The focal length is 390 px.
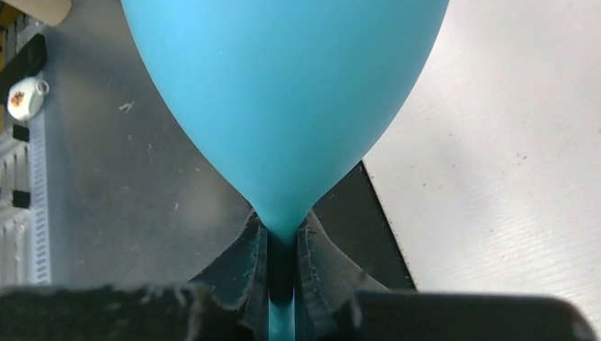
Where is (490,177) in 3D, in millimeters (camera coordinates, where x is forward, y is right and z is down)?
(323, 155, 5)

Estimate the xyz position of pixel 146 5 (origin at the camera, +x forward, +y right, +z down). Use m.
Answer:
(0.078, -0.031, -0.033)

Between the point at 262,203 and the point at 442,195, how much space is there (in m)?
0.266

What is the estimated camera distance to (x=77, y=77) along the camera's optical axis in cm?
62.5

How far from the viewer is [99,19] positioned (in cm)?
63.9

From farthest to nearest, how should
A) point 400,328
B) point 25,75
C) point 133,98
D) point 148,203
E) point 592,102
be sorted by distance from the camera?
point 25,75, point 133,98, point 148,203, point 592,102, point 400,328

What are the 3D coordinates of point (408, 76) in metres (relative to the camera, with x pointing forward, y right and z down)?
(0.092, 0.025, -0.022)

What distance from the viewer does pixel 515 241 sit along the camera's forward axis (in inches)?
11.99

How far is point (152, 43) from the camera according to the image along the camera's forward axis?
0.082 meters

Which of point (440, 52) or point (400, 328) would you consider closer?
point (400, 328)

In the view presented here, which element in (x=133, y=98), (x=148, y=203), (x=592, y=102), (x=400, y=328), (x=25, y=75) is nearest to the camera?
(x=400, y=328)

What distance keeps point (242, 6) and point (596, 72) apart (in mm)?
341

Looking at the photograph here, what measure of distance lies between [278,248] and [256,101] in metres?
0.040

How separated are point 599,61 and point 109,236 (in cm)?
54.8

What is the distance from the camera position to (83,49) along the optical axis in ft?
2.092

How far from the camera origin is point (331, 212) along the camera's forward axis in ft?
1.236

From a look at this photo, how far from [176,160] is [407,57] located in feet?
1.429

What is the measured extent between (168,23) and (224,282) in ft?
0.173

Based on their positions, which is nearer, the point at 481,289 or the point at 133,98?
the point at 481,289

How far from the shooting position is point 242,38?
7.5 centimetres

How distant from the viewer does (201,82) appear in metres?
0.082

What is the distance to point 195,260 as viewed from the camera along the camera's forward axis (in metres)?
0.434
